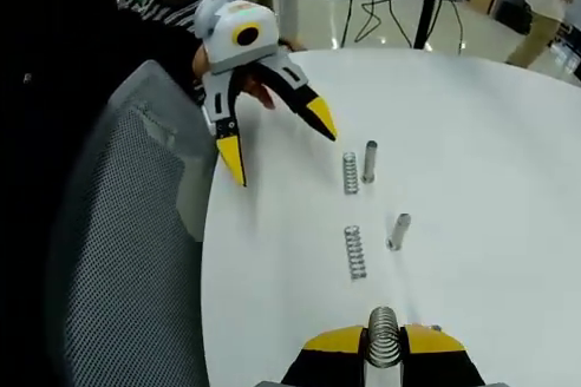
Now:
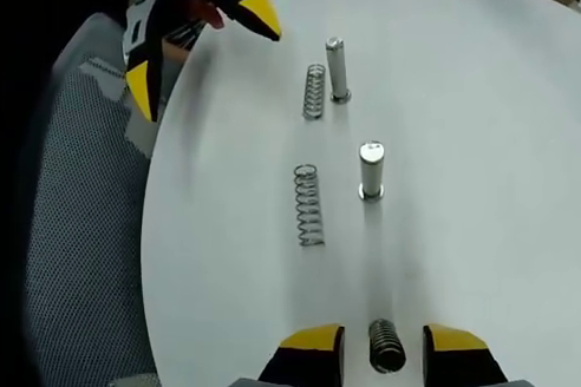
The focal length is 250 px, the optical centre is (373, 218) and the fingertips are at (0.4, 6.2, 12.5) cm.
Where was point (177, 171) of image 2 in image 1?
[240, 222]
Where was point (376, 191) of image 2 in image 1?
[399, 242]
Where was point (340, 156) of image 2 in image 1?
[372, 220]
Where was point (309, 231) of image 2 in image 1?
[357, 269]
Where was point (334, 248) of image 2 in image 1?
[372, 280]
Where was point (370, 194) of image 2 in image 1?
[395, 244]
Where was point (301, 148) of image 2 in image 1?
[344, 213]
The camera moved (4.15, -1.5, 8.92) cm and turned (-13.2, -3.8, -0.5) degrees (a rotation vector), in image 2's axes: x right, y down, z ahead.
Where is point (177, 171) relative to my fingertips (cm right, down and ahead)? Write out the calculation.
In image 1: (240, 222)
Lens distortion: too large to triangulate
Estimated depth ≈ 17.0 cm
Right of the camera ≈ -17.5 cm
Down from the camera ≈ -4.2 cm
Offset = (right, down, depth) − fingertips = (-17.5, -4.2, 17.0) − (0.4, 6.2, 12.5) = (-17.9, -10.4, 4.5) cm
If I closed now, would that point be between the fingertips? no
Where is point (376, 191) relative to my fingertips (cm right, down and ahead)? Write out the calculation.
In image 1: (399, 242)
Lens distortion: small
With the camera's turn undone = (399, 242) rotated by (13.2, 3.8, 0.5) degrees = (416, 184)
Parallax in x = 416 − 376 = 40 px
Pixels from centre = 416 − 373 = 43 px
Depth = (focal length × move right − pixels from centre × move ahead) / parallax = (250 × 4.15 − 43 × 8.92) / 40 = (1037.5 − 383.56) / 40 = 653.94 / 40 = 16.3 cm
Right of the camera = (x − centre x) × depth / focal length = (376 − 373) × 16.3 / 250 = 0.2 cm
Down from the camera = (y − centre y) × depth / focal length = (191 − 218) × 16.3 / 250 = -1.8 cm
Offset = (right, down, depth) − fingertips = (0.2, -1.8, 16.3) − (0.4, 6.2, 12.5) = (-0.2, -8.0, 3.8) cm
If I closed now, would that point be between the fingertips? no
